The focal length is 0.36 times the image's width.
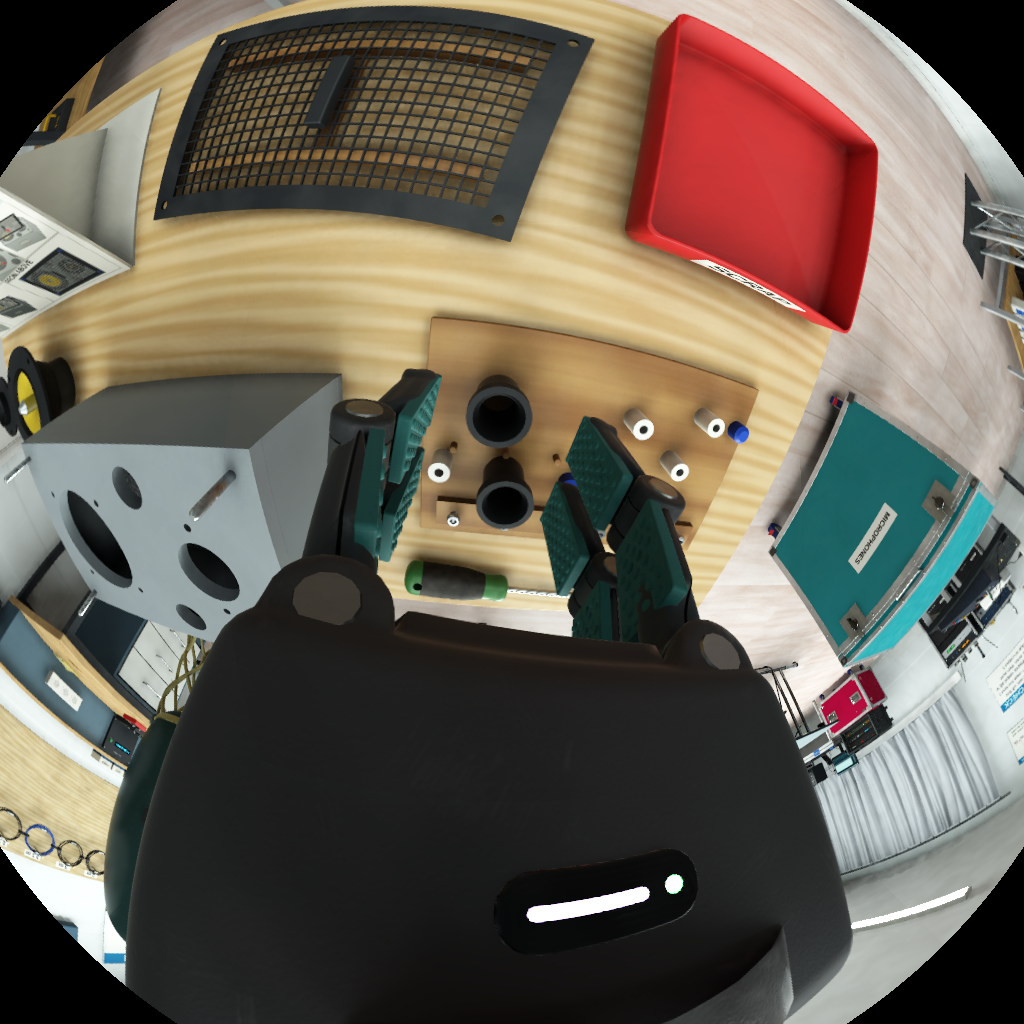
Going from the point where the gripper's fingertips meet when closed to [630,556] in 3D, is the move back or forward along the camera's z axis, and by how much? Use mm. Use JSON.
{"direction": "back", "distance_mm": 41}

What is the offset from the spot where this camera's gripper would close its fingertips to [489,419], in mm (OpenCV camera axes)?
(-10, -49, 116)

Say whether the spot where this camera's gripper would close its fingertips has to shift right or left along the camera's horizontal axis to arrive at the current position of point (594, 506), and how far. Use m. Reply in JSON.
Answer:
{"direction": "right", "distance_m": 0.031}

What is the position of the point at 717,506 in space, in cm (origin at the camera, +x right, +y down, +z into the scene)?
(20.8, -0.6, 33.4)

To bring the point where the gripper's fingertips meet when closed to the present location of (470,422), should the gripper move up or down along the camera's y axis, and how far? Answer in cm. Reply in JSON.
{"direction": "up", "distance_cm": 4.0}

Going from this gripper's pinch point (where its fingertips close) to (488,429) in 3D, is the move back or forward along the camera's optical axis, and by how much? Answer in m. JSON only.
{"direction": "forward", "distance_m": 0.101}

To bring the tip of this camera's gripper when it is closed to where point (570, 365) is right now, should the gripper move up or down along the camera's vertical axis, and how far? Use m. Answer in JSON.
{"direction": "up", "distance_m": 0.090}

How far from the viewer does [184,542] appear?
16.8 centimetres

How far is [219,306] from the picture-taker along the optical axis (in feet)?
0.642

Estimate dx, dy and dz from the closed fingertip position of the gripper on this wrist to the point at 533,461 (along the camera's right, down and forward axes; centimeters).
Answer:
(2.3, -2.6, 16.1)

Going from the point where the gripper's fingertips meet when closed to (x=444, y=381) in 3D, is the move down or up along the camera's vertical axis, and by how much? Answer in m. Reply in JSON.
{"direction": "up", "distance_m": 0.079}

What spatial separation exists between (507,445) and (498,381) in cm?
4.3

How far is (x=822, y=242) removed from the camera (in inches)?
6.78

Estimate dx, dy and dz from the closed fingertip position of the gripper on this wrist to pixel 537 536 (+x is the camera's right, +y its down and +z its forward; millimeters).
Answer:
(29, 36, 205)

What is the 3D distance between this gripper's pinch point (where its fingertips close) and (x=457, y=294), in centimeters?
16.5

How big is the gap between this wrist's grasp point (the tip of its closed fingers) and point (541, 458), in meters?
0.165

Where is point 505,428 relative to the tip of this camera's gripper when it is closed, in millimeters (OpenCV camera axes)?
(1, -40, 105)

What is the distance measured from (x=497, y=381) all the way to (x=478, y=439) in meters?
0.041

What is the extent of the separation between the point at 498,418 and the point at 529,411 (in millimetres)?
42

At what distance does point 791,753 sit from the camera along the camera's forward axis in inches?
1.27
